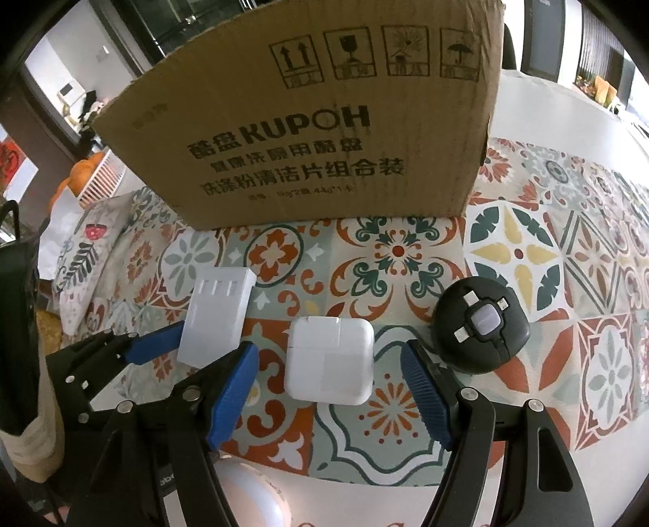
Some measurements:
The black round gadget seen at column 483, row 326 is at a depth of 10.6 cm.
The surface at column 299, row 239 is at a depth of 18.4 cm.
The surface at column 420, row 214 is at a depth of 16.5 cm.
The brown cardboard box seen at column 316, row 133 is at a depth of 10.9 cm.
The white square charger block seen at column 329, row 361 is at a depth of 11.6 cm.
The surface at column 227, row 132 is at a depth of 10.7 cm.
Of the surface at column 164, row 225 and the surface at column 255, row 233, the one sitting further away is the surface at column 164, row 225.
